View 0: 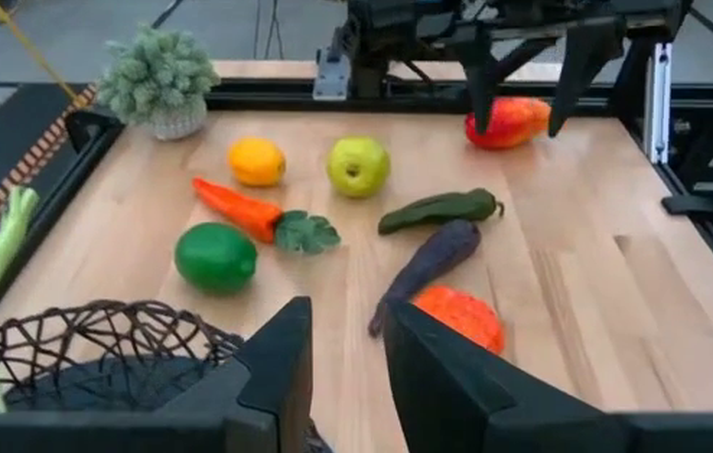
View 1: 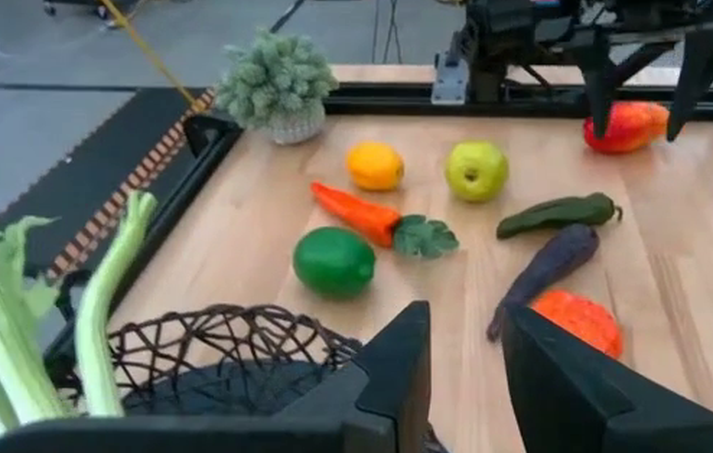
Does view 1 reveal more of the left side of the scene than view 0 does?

yes

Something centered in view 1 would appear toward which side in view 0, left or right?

left

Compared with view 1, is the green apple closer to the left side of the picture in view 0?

yes

